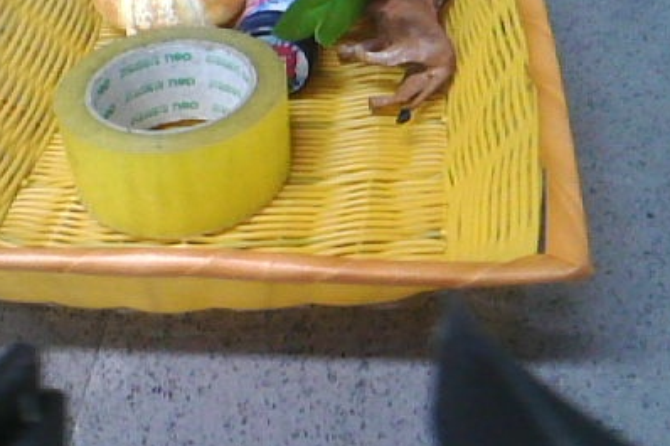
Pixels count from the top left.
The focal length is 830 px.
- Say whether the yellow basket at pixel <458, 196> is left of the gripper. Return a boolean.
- false
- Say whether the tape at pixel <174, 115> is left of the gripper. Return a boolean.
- true
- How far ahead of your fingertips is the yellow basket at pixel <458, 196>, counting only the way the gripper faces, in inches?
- 9.8 inches forward.
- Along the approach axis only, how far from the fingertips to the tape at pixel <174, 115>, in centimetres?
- The tape at pixel <174, 115>: 33.6 centimetres.
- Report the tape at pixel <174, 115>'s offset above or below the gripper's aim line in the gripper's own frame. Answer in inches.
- For the arm to point straight at the tape at pixel <174, 115>, its up/down shift in the end effector's frame is 2.4 inches down.
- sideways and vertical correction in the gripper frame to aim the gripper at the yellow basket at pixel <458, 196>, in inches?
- It's 3.9 inches right and 2.8 inches down in the gripper's frame.
